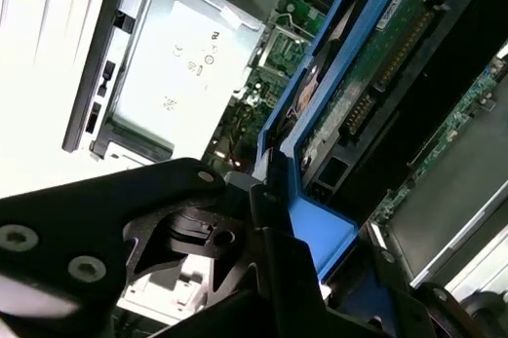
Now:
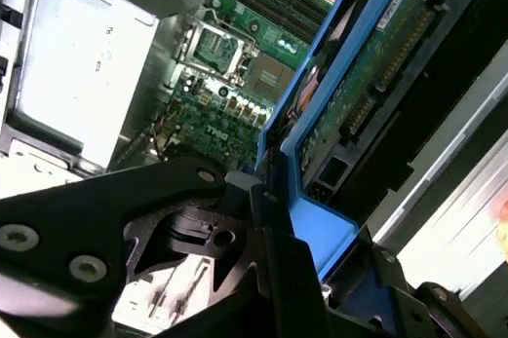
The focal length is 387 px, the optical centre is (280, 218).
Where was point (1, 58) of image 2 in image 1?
[108, 63]
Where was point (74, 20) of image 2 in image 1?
[182, 25]
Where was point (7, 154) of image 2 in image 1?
[102, 156]
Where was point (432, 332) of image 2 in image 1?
on the gripper
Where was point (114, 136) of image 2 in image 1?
[206, 139]
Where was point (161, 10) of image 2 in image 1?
[258, 15]
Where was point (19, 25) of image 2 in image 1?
[131, 30]
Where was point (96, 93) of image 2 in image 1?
[193, 97]
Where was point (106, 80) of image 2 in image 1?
[206, 83]
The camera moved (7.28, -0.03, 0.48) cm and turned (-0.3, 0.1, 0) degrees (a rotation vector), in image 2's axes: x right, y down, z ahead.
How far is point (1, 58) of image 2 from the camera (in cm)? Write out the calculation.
Same point in image 1: (108, 63)
Lens distortion: small
Corrected for the turn = (108, 63) rotated by (0.3, -0.1, 0) degrees = (107, 61)
Shift in x = 107 − 1 = 106 px
Pixels from centre = 107 − 280 = -173 px
Depth = (focal length × move right − pixels from centre × move ahead) / shift = (387 × 7.28 − (-173) × 0.48) / 106 = (2817.36 − (-83.04)) / 106 = 2900.4 / 106 = 27.4 cm
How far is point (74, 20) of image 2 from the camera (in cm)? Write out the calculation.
Same point in image 1: (182, 25)
Lens distortion: small
Corrected for the turn = (182, 25) rotated by (0.3, -0.1, 0) degrees = (181, 22)
Shift in x = 181 − 74 = 107 px
Pixels from centre = 181 − 280 = -99 px
Depth = (focal length × move right − pixels from centre × move ahead) / shift = (387 × 7.28 − (-99) × 0.48) / 107 = (2817.36 − (-47.52)) / 107 = 2864.88 / 107 = 26.8 cm
